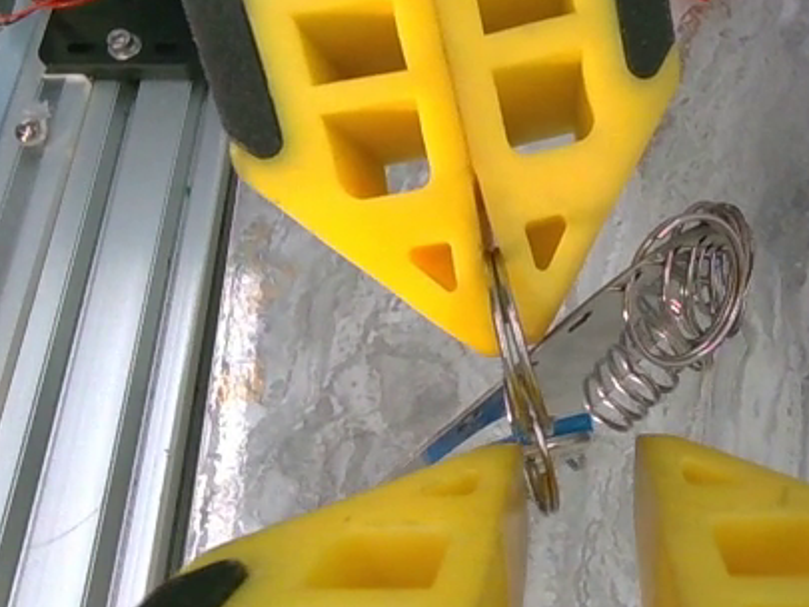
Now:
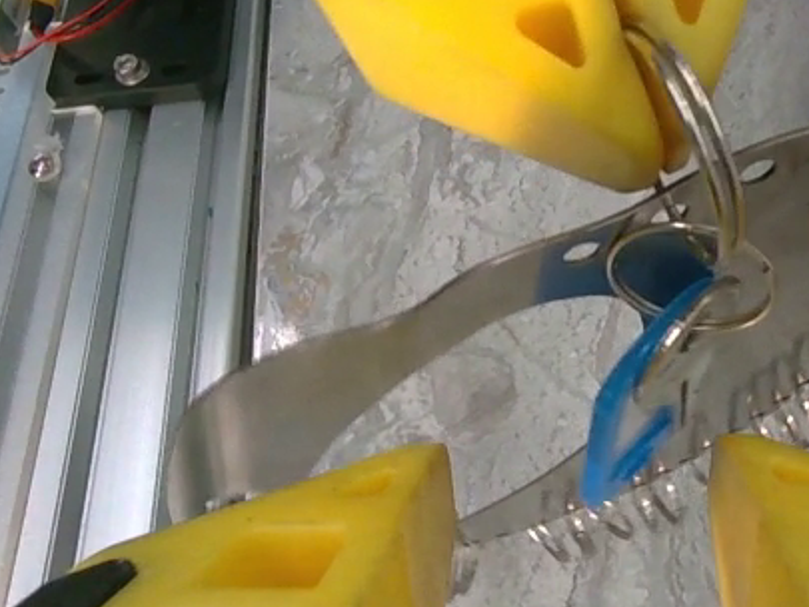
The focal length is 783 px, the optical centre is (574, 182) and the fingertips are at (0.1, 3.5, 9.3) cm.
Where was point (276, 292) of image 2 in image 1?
[243, 279]
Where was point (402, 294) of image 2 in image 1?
[362, 294]
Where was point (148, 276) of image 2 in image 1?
[124, 246]
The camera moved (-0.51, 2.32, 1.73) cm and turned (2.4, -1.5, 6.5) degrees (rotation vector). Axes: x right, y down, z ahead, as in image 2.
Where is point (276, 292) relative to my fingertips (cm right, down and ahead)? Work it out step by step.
In image 1: (243, 279)
Lens distortion: small
Without the rotation = (243, 279) rotated by (-2.4, 1.5, -6.5) degrees = (279, 347)
Shift in y = 347 − 292 = 55 px
Pixels from centre = 347 − 182 = 165 px
Depth = (focal length × move down − pixels from centre × move ahead) / shift = (783 × 2.32 − 165 × 1.73) / 55 = (1816.56 − 285.45) / 55 = 1531.11 / 55 = 27.8 cm
Right of the camera = (x − centre x) × depth / focal length = (276 − 574) × 27.8 / 783 = -10.6 cm
Down from the camera = (y − centre y) × depth / focal length = (292 − 182) × 27.8 / 783 = 3.9 cm
Offset = (right, down, depth) − fingertips = (-10.6, 3.9, 27.8) − (0.1, 3.5, 9.3) = (-10.7, 0.4, 18.5) cm
Is that point where the fingertips would close? no
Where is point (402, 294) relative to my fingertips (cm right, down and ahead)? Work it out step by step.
In image 1: (362, 294)
Lens distortion: small
Without the rotation = (362, 294) rotated by (-2.4, 1.5, -6.5) degrees = (398, 349)
Shift in y = 349 − 294 = 55 px
Pixels from centre = 349 − 182 = 167 px
Depth = (focal length × move down − pixels from centre × move ahead) / shift = (783 × 2.32 − 167 × 1.73) / 55 = (1816.56 − 288.91) / 55 = 1527.65 / 55 = 27.8 cm
Right of the camera = (x − centre x) × depth / focal length = (402 − 574) × 27.8 / 783 = -6.1 cm
Down from the camera = (y − centre y) × depth / focal length = (294 − 182) × 27.8 / 783 = 4.0 cm
Offset = (right, down, depth) − fingertips = (-6.1, 4.0, 27.8) − (0.1, 3.5, 9.3) = (-6.2, 0.5, 18.5) cm
Is that point where the fingertips would close? no
